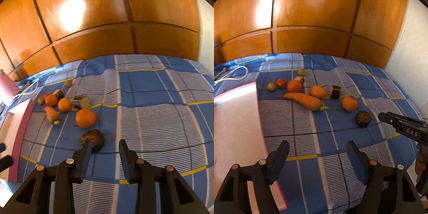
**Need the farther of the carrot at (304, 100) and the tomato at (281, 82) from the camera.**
The tomato.

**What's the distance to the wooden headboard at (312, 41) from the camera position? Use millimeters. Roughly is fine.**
423 mm.

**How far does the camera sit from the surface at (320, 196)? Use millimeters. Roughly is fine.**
117 mm.

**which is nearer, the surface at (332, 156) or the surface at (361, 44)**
The surface at (332, 156).

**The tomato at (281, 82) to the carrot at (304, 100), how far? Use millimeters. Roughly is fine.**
101 mm.

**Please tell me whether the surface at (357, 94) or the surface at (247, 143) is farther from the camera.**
The surface at (357, 94).

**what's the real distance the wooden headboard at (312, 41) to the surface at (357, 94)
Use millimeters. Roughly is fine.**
343 mm.

